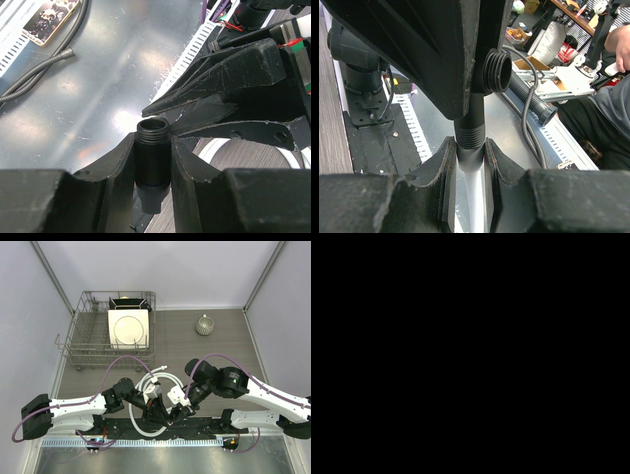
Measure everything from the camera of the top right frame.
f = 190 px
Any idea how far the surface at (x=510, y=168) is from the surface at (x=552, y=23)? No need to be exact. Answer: Around 122 inches.
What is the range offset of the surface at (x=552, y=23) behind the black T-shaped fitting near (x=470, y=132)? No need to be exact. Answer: 100 inches farther.
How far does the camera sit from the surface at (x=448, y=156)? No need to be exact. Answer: The depth is 4 inches.
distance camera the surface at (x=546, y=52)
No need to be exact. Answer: That's 109 inches.
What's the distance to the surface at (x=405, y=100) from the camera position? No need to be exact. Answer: The camera is 17 inches from the surface at (x=405, y=100).
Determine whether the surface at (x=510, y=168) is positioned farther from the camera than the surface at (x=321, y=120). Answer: No
